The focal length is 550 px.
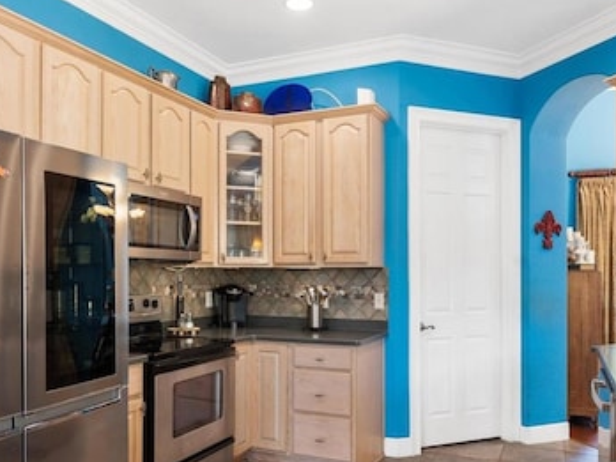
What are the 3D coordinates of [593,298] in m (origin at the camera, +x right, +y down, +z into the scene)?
(2.46, 0.59, 4.64)

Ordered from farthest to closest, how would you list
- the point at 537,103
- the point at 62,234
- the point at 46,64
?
1. the point at 537,103
2. the point at 46,64
3. the point at 62,234

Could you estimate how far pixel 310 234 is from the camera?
3794 mm

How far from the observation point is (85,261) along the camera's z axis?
6.81 ft

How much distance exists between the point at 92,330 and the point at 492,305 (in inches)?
119

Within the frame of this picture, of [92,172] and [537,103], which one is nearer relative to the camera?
[92,172]

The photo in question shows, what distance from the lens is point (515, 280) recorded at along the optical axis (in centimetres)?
407

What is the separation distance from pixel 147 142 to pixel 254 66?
1.43 meters

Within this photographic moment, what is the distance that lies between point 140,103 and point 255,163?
1007mm

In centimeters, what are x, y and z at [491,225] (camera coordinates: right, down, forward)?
(140, -3, 417)

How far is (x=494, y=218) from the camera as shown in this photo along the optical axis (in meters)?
4.18

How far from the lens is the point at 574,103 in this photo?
404cm

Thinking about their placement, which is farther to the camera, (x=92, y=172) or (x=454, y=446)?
(x=454, y=446)

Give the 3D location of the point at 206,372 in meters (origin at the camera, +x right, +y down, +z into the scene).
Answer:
(-0.57, 0.80, 3.02)

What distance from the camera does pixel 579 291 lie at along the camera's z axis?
15.4 feet

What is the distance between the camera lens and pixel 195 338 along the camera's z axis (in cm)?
332

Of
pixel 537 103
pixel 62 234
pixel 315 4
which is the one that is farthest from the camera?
pixel 537 103

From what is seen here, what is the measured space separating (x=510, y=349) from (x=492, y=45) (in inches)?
87.1

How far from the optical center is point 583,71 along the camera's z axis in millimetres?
3664

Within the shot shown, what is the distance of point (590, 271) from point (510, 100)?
1697mm

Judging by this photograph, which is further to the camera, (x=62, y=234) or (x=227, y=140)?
(x=227, y=140)

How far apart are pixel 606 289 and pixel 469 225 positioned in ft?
8.98

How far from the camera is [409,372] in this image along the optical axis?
12.3 feet
